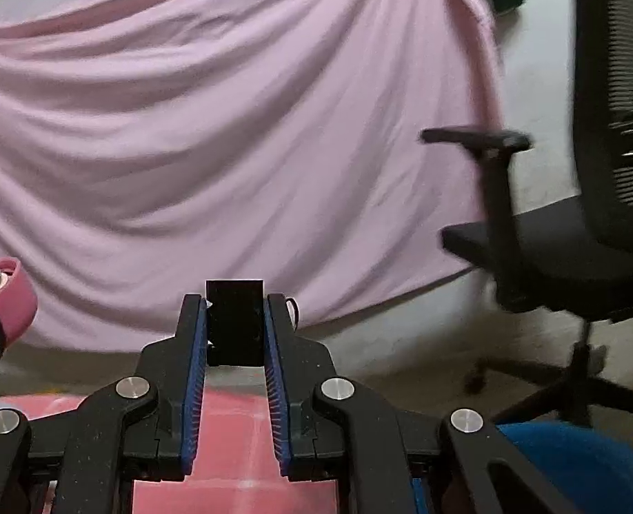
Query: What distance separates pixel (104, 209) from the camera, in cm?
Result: 100.6 cm
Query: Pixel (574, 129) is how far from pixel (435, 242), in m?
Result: 0.679 m
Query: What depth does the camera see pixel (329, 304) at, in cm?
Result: 111.8 cm
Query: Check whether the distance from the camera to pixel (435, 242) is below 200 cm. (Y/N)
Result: Y
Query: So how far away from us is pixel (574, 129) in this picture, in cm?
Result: 44.9 cm
